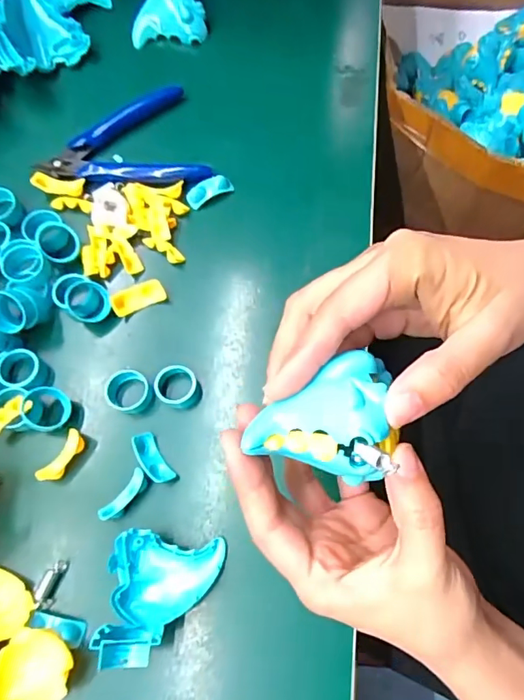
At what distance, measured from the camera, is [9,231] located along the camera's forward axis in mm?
373

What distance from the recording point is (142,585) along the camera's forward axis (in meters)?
0.268

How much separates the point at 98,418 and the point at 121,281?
9.6cm

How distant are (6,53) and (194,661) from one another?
1.384 ft

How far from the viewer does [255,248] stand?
14.33 inches

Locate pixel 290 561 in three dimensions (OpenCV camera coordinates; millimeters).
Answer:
(13, 90, 190)

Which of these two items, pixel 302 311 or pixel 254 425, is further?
pixel 302 311

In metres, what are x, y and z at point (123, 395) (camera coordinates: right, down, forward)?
(-0.085, 0.034, 0.327)

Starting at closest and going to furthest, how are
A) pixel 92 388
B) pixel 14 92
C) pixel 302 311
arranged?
1. pixel 302 311
2. pixel 92 388
3. pixel 14 92

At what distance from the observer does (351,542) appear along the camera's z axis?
0.216m

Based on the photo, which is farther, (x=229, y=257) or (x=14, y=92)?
(x=14, y=92)

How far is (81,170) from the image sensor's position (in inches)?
15.14

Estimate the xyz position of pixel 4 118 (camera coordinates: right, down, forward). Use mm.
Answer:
(-181, -162, 422)

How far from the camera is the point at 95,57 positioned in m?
0.433

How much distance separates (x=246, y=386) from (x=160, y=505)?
90mm

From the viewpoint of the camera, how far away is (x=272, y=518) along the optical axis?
190 mm

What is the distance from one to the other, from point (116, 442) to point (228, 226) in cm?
16.9

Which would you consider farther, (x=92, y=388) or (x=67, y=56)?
(x=67, y=56)

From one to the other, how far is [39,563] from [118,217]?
226 millimetres

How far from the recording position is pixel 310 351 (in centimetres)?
19.0

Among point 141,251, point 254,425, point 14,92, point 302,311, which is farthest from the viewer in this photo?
point 14,92

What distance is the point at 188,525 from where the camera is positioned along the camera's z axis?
287 millimetres

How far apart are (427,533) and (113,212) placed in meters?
0.298
